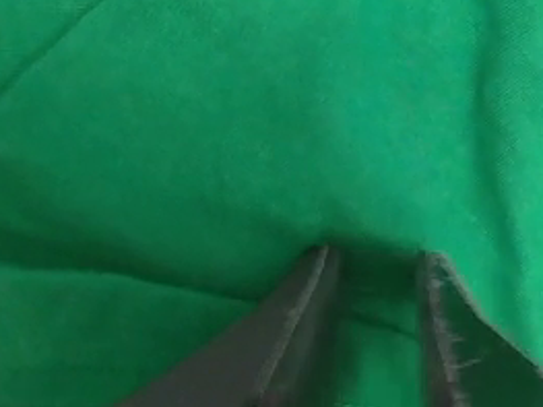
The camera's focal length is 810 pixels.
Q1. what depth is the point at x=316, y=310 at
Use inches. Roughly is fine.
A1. 4in

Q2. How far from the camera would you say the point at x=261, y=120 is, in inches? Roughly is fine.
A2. 5in

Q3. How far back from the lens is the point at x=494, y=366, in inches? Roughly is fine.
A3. 4in

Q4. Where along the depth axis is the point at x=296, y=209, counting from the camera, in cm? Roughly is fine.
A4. 14cm

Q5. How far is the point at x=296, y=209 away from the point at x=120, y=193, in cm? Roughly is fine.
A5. 3cm

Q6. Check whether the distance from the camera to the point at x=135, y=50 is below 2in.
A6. nope

